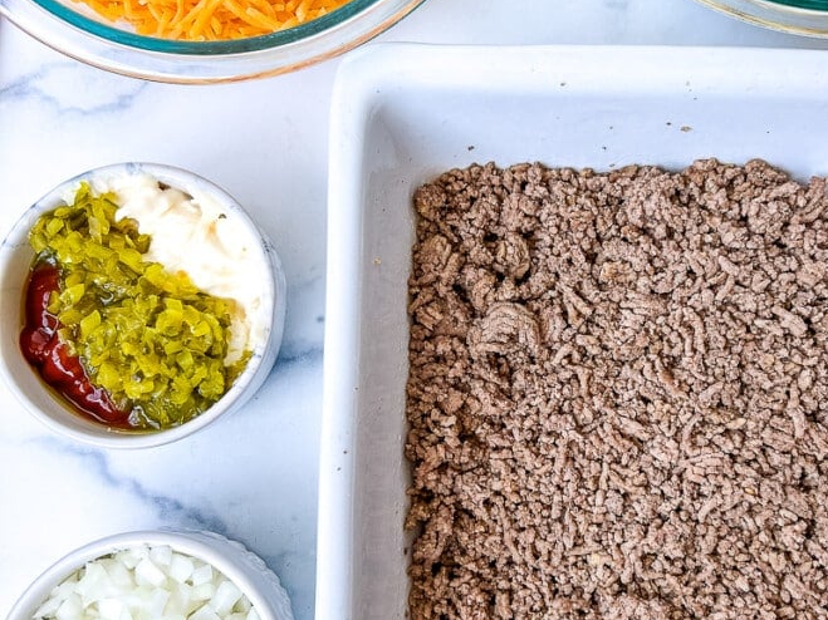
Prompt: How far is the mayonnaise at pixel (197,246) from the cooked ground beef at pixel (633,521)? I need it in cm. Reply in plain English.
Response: Taking depth into account, the mayonnaise at pixel (197,246) and the cooked ground beef at pixel (633,521) are 18.5 cm apart.

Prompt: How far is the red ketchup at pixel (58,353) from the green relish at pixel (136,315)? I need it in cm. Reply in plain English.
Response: Taking depth into account, the red ketchup at pixel (58,353) and the green relish at pixel (136,315) are 3.8 cm apart.

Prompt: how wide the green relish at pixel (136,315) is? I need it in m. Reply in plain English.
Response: A grasp on the green relish at pixel (136,315) requires a jaw opening of about 0.048 m.

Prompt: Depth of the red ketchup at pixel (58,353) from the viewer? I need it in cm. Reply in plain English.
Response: From the viewpoint of this photo, the red ketchup at pixel (58,353) is 63.3 cm away.

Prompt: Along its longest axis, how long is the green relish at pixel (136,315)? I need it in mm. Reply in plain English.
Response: The actual length of the green relish at pixel (136,315) is close to 90 mm.

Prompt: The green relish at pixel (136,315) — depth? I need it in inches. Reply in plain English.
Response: The green relish at pixel (136,315) lies at roughly 24.3 in from the camera.

